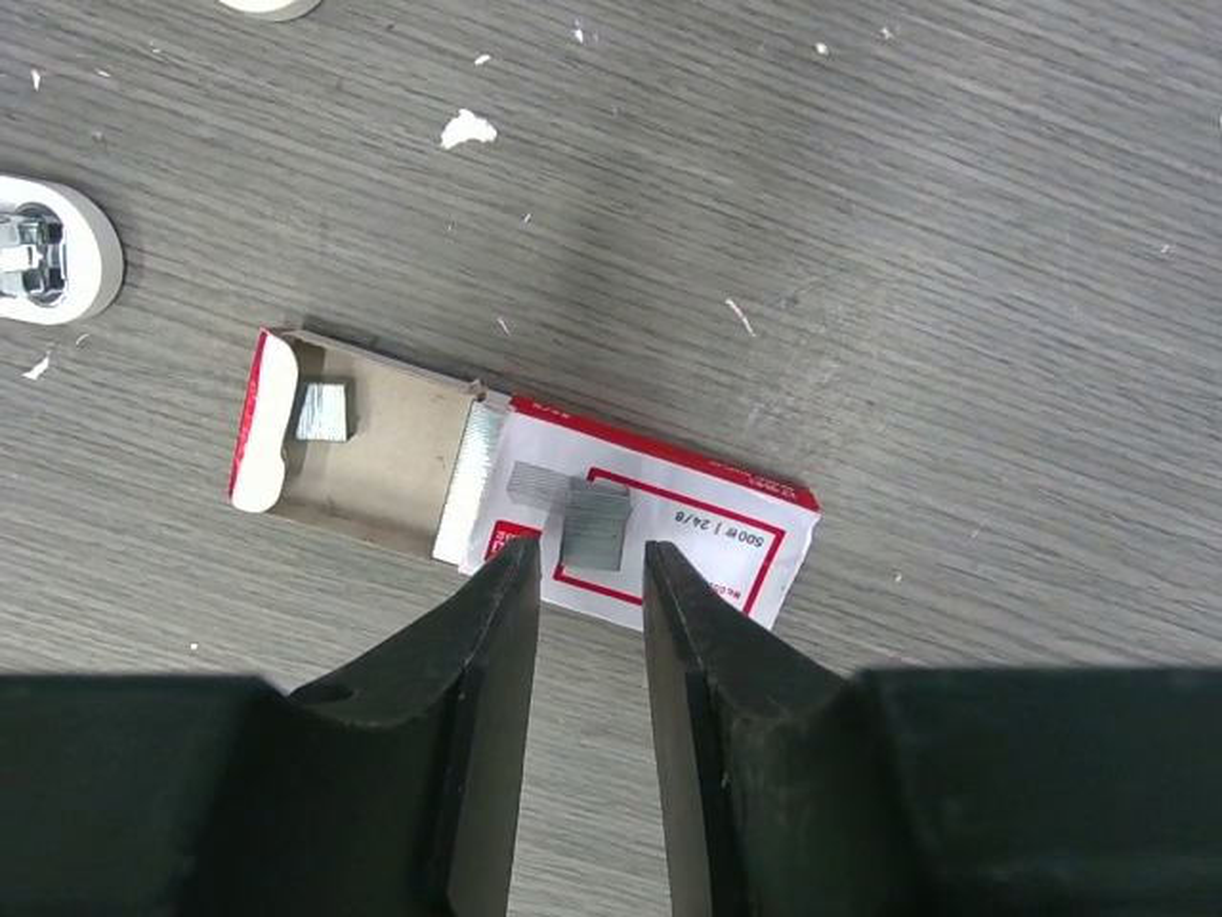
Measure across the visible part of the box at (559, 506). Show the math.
Physical size ≈ 11.7 cm
Edge pixels: (243, 410), (793, 577)
Apparent size = √((793 - 243)² + (577 - 410)²) = 575 px
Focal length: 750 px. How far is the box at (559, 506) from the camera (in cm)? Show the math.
Depth = focal length · physical size / apparent size = 750 · 11.7 / 575 = 15.3 cm
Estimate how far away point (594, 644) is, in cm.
17.9
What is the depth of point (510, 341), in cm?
15.6
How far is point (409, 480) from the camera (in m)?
0.164
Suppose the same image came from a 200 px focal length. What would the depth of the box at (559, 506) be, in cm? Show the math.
Depth = focal length · physical size / apparent size = 200 · 11.7 / 575 = 4.1 cm
